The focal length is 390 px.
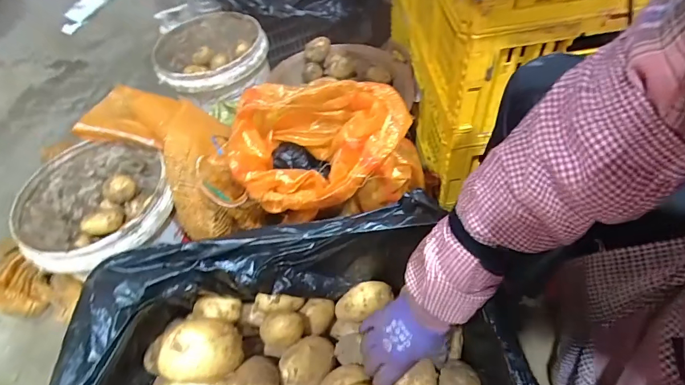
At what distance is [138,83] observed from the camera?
1282 millimetres

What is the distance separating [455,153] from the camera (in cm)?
69.8

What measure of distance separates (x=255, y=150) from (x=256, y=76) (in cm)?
38.8

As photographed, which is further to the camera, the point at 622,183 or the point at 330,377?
the point at 330,377

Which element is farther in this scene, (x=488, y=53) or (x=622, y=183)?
(x=488, y=53)

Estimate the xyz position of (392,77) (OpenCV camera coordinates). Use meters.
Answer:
(0.129, -0.298, 1.010)

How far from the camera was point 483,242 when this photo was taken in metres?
0.357

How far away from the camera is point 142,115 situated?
2.466 feet

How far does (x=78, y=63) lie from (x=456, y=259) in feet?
5.122

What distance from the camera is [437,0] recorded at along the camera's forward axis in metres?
0.641

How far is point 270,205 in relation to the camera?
601 mm

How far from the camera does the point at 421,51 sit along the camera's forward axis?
83.1 cm

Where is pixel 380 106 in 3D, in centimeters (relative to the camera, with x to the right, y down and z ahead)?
(5.2, -11.5, 52.3)

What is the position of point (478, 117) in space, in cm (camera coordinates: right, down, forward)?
(21.9, -12.2, 63.0)

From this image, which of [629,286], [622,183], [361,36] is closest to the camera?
[622,183]

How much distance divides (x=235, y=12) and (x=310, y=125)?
19.80 inches

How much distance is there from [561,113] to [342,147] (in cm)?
28.8

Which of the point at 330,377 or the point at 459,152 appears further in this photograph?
the point at 459,152

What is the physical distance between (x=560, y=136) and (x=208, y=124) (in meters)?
0.662

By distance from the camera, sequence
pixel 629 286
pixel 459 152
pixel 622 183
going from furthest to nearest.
pixel 459 152, pixel 629 286, pixel 622 183

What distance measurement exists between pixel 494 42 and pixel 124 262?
0.580 m

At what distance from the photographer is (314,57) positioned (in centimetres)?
104.6

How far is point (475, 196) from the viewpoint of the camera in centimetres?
34.7
